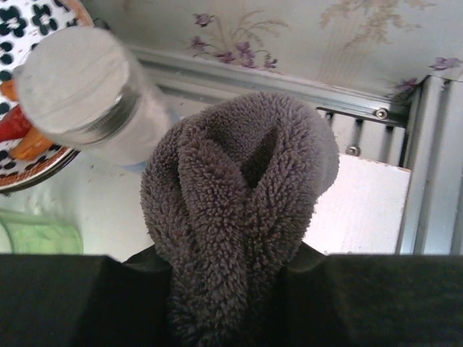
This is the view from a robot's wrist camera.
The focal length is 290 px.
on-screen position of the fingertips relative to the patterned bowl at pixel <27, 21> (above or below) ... below
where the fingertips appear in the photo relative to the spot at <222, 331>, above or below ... above
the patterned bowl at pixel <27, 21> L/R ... left
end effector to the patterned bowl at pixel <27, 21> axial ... 0.20 m
